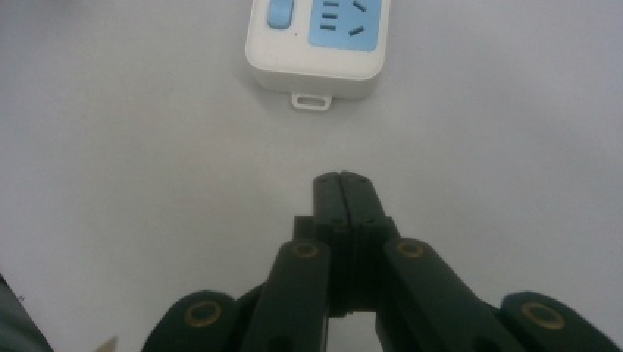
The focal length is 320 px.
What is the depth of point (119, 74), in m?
0.193
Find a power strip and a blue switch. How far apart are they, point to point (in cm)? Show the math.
Power strip: at (316, 40), depth ≈ 16.1 cm
Blue switch: at (279, 19), depth ≈ 16.3 cm
Offset across the image ≈ 2.2 cm
Depth offset = 16.3 - 16.1 = 0.2 cm
Distance = √(offset across the image² + depth offset²) = √(2.2² + 0.2²) = 2.2 cm
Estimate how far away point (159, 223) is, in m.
0.180
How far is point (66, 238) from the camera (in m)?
0.180
